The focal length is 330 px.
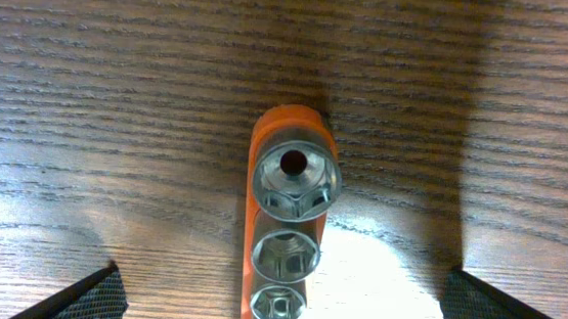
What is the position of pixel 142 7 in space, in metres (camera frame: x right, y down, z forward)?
(-0.028, -0.031, 0.067)

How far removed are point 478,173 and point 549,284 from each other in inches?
1.83

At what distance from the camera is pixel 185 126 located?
3.02 inches

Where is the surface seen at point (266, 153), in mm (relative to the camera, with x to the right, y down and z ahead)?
(-3, -1, 61)

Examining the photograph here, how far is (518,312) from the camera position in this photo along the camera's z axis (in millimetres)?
68

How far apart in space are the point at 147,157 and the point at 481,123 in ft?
0.258

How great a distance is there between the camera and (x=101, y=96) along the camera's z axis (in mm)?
74

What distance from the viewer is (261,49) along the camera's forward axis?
0.071m

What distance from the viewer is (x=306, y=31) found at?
69 millimetres

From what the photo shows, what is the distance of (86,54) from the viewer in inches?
2.77

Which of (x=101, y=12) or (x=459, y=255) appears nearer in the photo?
(x=101, y=12)

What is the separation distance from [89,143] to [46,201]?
22mm

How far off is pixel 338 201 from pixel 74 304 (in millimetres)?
66

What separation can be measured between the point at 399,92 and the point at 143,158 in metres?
0.062

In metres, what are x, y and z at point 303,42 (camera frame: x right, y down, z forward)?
(0.004, -0.024, 0.070)

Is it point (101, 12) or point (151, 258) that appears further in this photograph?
point (151, 258)

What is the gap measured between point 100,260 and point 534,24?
120 millimetres

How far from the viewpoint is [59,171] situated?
8.1cm

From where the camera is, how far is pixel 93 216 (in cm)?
8.7

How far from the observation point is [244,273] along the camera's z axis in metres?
0.079
